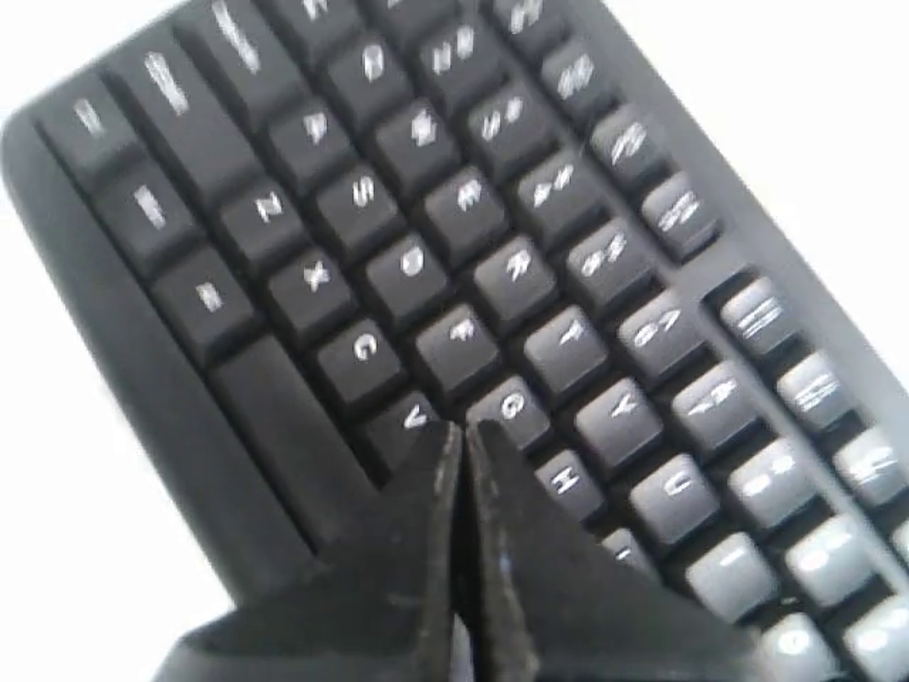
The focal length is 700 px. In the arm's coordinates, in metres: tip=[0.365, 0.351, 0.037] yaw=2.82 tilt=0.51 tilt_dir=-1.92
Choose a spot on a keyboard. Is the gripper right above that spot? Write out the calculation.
Keyboard: at (330, 226)
Where the gripper would land: (456, 491)
Error right in the image ≈ -0.028 m
Error up in the image ≈ 0.057 m
Image right, in the arm's axes = (cos(yaw), sin(yaw)) = (cos(2.82), sin(2.82)) = (-0.949, 0.316)
Image up, in the arm's axes = (-sin(yaw), cos(yaw)) = (-0.316, -0.949)
Move = error right × image right + error up × image up = -0.028 × (-0.949, 0.316) + 0.057 × (-0.316, -0.949) = (0.009, -0.063) m
Target = tip + move = (0.365, 0.351) + (0.009, -0.063) = (0.374, 0.288) m
Distance to move = √(0.009² + (-0.063)²) = 0.064 m
Lined up (within 0.02 m)? 0.064 ≥ 0.02, so no
